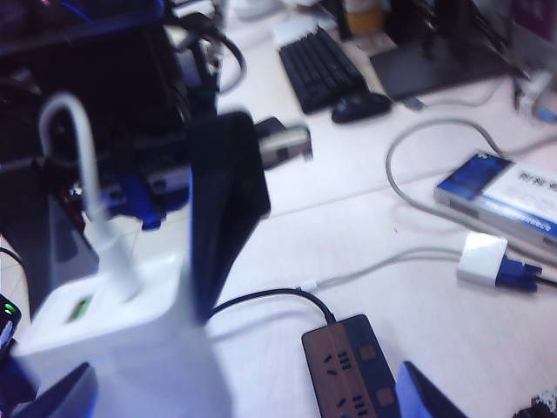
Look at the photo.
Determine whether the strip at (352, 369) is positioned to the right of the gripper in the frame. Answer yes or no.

yes

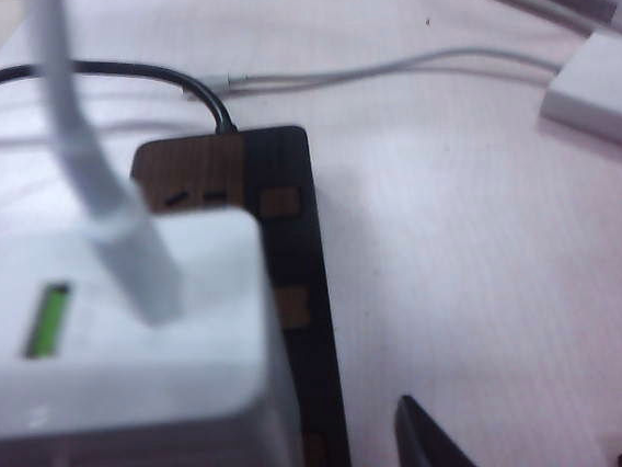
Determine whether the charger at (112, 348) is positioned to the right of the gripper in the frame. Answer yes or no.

no

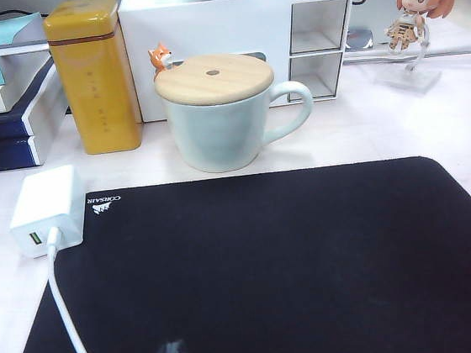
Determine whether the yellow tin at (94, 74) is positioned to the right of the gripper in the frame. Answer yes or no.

no

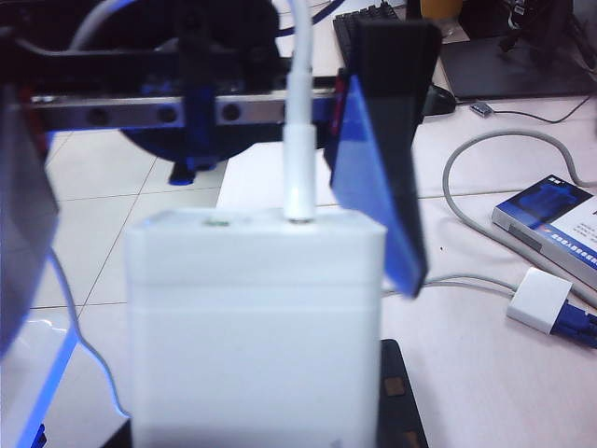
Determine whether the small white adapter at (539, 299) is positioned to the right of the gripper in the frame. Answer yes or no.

yes

